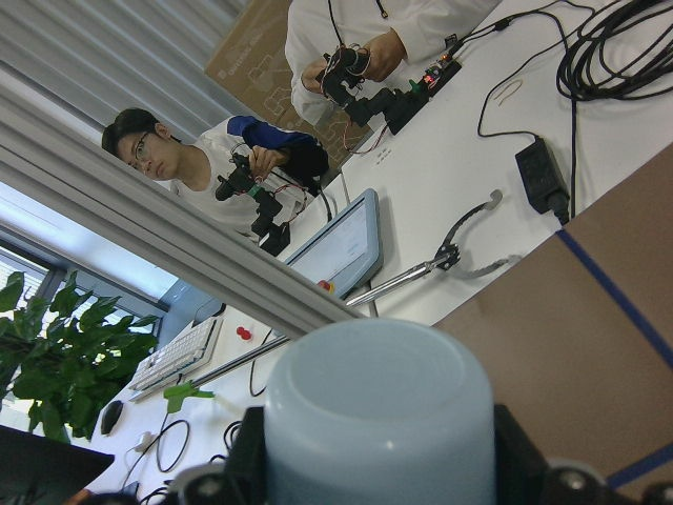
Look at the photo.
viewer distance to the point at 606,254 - 47.0 cm
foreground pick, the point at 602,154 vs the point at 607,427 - the point at 607,427
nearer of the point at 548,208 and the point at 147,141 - the point at 548,208
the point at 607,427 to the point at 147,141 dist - 135.7 cm
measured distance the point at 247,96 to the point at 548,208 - 242.2 cm
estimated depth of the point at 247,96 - 277.6 cm
